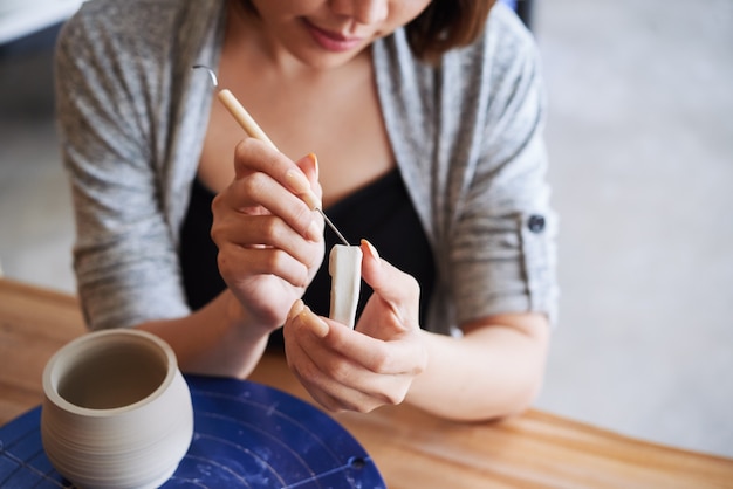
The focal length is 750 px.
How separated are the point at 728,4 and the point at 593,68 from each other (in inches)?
33.4

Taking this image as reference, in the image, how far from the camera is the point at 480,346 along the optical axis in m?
0.82

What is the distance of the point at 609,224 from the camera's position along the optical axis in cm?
222

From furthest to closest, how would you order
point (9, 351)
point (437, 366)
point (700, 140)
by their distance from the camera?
point (700, 140) > point (9, 351) > point (437, 366)

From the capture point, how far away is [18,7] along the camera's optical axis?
2.35 m

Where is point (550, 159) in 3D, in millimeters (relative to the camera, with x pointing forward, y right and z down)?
(2479, 612, -282)

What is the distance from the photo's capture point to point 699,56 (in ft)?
9.54

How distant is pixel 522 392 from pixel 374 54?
0.45 meters

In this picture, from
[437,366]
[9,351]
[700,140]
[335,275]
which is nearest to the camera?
[335,275]

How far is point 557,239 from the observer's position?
2191 mm

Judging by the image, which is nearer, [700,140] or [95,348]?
[95,348]

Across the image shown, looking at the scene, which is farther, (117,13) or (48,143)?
(48,143)

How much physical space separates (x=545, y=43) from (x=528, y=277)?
242cm

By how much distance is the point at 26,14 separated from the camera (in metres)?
2.37

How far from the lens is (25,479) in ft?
2.15

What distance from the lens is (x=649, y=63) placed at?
9.52 ft

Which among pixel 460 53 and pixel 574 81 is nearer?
pixel 460 53

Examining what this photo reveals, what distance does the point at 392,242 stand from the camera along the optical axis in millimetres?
966

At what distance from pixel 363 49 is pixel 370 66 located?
22mm

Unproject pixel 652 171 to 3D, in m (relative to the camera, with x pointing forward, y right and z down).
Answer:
(2.38, 0.91, -0.23)

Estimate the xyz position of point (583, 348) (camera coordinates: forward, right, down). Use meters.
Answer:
(1.89, 0.55, 0.26)

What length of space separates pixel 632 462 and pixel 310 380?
1.25ft

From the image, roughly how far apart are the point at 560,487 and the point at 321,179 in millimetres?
452
